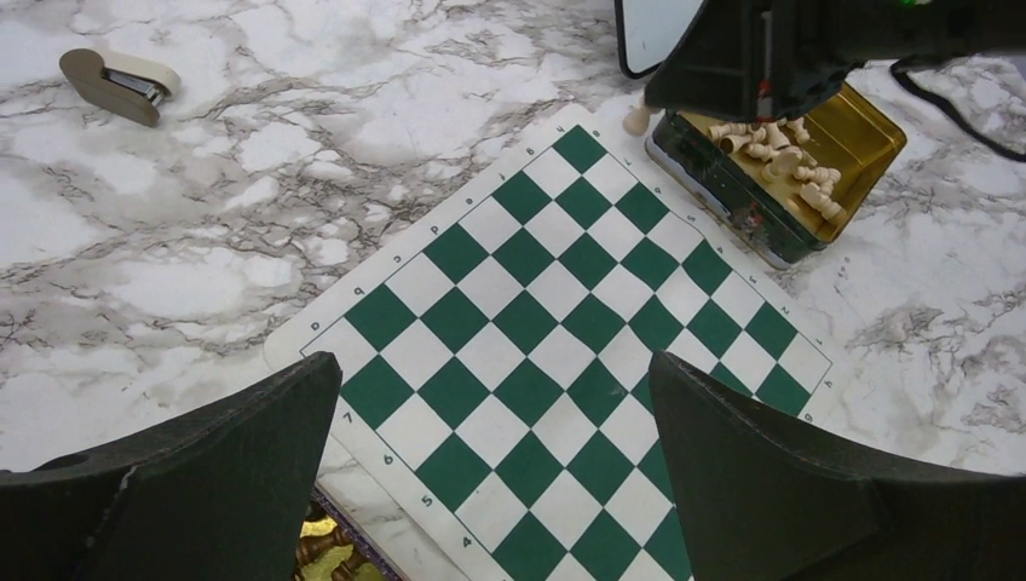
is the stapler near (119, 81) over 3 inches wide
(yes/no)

no

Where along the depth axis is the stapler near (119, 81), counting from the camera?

14.4 inches

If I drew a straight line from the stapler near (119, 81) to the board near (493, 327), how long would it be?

12.4 inches

